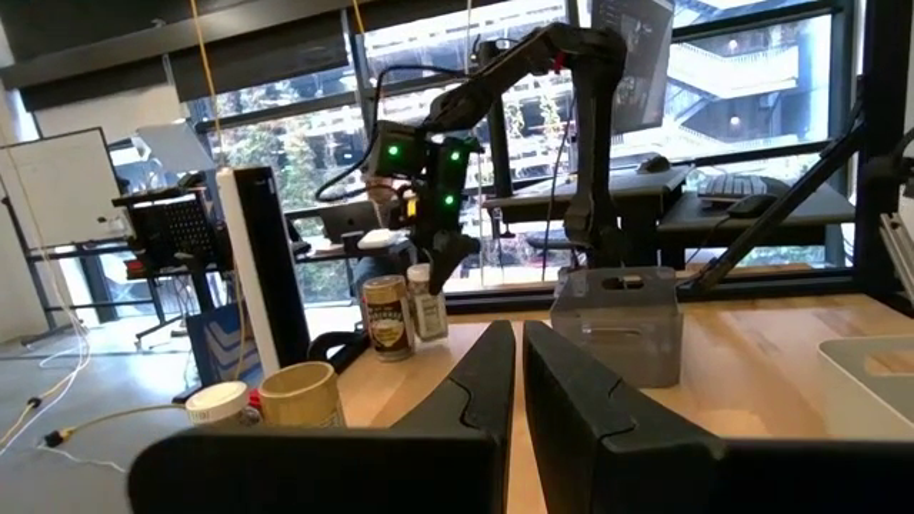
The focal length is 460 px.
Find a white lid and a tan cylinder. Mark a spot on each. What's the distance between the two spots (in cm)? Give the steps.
White lid: at (217, 401), depth ≈ 35.4 cm
Tan cylinder: at (300, 393), depth ≈ 34.2 cm
Offset across the image ≈ 6.9 cm
Depth offset = 35.4 - 34.2 = 1.2 cm
Total distance = sqrt(offset across the image^2 + depth offset^2) = sqrt(6.9^2 + 1.2^2) = 7.0 cm
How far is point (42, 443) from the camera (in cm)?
237.2
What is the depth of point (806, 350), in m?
0.513
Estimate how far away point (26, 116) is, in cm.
384.8
